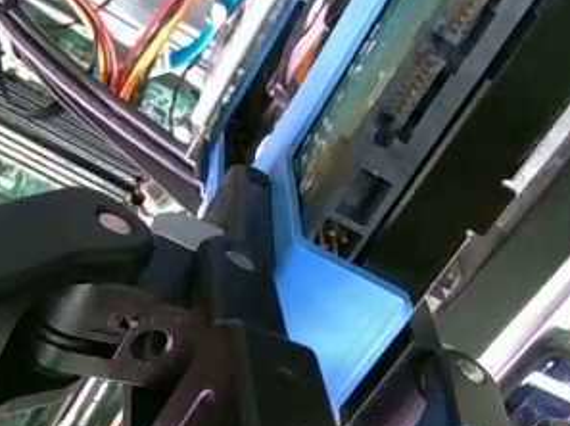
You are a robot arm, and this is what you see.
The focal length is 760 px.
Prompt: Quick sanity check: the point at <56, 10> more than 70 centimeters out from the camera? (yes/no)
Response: No.

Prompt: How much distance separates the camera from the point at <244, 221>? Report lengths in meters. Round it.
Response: The point at <244, 221> sits about 0.14 meters away.

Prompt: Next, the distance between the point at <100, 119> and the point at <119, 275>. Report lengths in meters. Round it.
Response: Around 0.18 meters, point to point.

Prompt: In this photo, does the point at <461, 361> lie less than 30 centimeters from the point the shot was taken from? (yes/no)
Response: Yes.

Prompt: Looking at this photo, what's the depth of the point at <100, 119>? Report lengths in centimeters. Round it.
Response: Approximately 28 centimeters.

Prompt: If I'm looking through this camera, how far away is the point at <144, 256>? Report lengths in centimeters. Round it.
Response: Looks like 11 centimeters.

